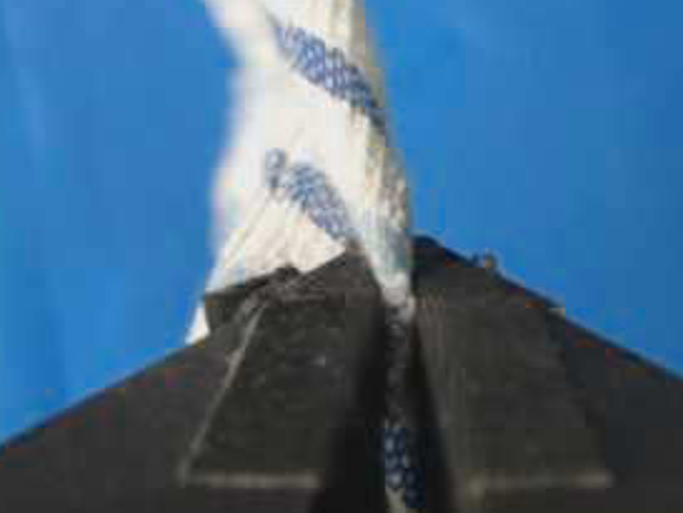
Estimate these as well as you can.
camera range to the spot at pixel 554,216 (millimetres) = 517
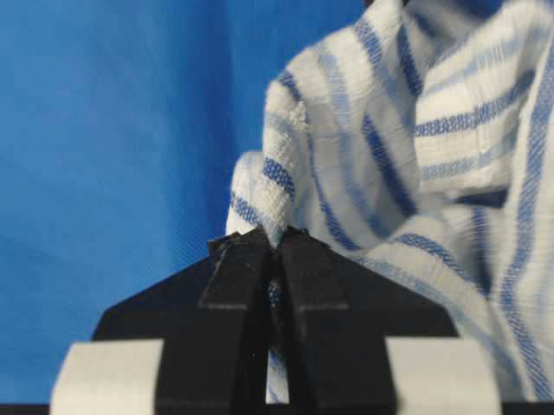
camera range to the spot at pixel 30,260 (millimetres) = 221
